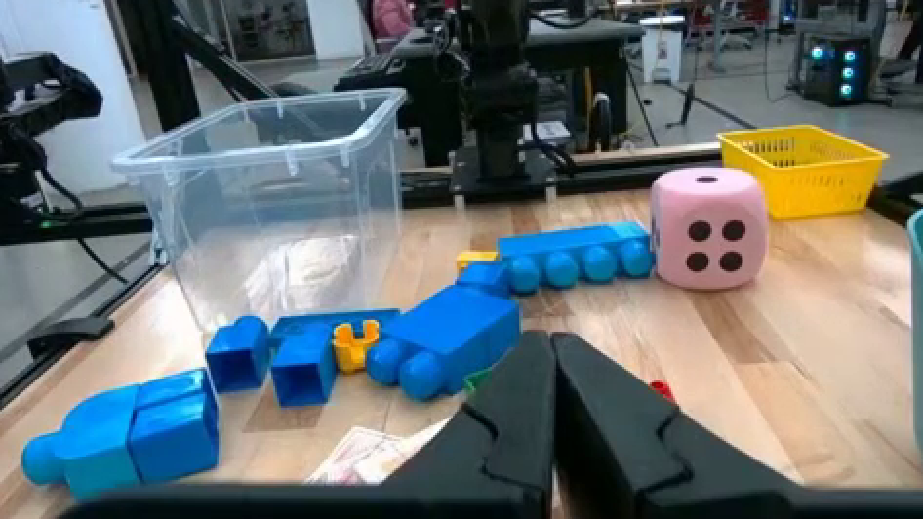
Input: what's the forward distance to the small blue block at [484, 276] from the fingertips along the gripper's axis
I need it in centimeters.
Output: Roughly 35.7 cm ahead of the tips.
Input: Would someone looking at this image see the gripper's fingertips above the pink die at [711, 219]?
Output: No.
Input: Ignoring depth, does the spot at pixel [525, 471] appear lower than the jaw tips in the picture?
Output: Yes.
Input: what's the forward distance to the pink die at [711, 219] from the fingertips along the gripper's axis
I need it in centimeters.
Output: Roughly 35.8 cm ahead of the tips.
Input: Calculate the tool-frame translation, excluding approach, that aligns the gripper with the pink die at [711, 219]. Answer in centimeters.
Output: Move 15.4 cm right and 9.1 cm down.
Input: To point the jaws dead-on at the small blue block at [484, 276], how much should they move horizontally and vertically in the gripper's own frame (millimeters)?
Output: Shift 17 mm left and 137 mm down.
